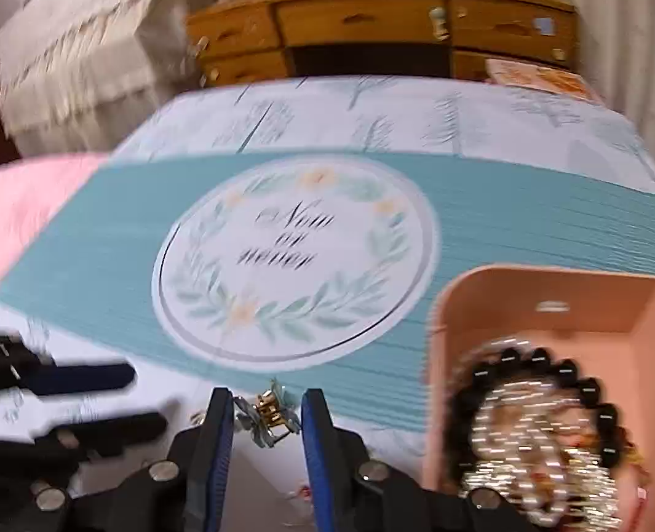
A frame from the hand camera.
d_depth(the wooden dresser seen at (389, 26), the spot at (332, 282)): 64 cm
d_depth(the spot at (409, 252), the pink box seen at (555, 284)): 8 cm
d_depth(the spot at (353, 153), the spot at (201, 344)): 11 cm
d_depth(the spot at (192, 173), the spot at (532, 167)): 7 cm
